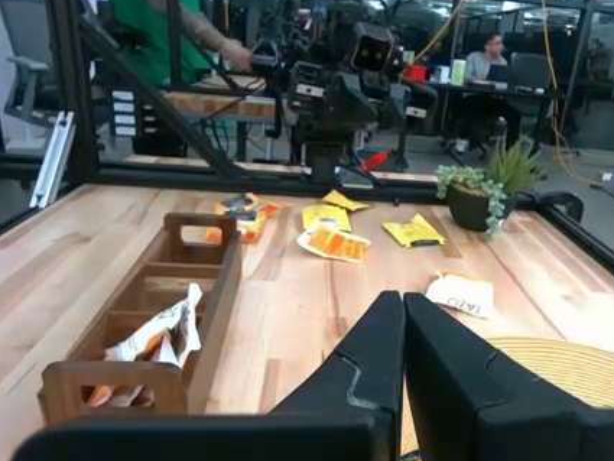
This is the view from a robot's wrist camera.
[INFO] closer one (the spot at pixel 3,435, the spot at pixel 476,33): the spot at pixel 3,435
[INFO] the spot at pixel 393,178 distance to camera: 80 cm
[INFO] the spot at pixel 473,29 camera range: 420 cm
